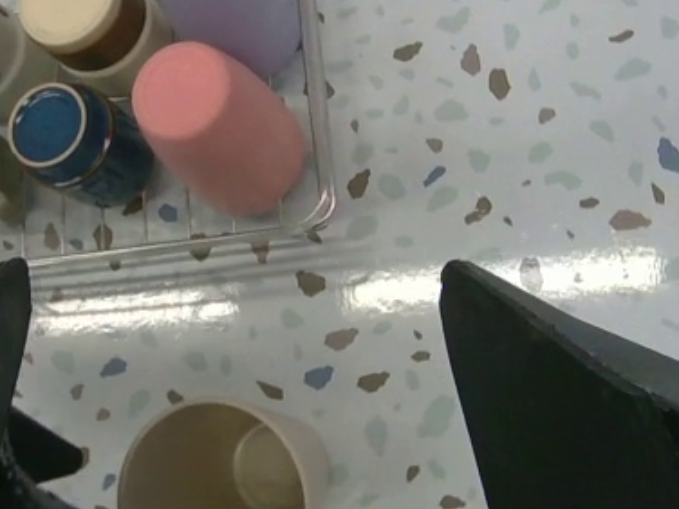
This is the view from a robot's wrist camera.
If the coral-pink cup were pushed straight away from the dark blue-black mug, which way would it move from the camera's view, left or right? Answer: right
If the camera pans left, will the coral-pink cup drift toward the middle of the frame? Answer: yes
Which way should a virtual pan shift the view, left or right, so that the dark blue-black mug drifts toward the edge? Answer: right
